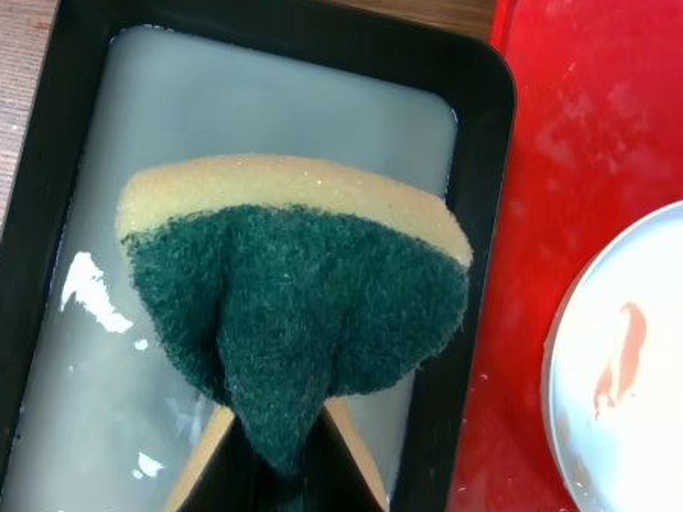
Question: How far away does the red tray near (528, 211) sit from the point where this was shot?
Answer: Approximately 0.251 m

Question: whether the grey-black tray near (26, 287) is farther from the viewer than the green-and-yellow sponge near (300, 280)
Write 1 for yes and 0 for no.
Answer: 1

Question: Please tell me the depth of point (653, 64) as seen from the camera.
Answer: Approximately 0.269 m

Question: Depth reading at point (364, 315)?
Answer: Approximately 0.072 m

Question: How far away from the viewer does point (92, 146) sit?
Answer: Approximately 0.213 m

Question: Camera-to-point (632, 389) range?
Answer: Approximately 0.253 m

